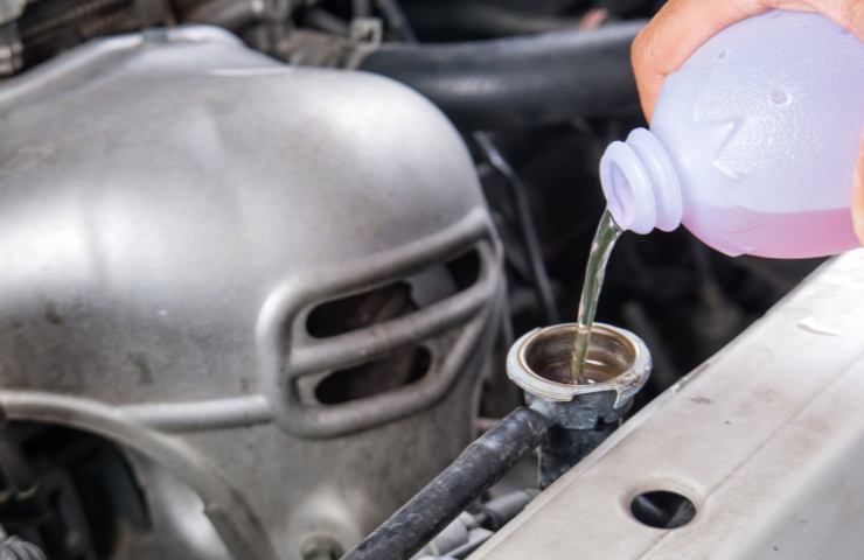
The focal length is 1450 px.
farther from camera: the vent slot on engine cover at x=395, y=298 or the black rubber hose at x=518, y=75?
black rubber hose
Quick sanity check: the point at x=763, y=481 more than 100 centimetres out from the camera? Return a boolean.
false
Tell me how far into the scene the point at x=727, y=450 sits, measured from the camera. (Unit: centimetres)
42.5
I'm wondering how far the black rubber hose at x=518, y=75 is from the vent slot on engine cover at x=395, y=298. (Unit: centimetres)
19.0
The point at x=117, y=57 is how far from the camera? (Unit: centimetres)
60.0
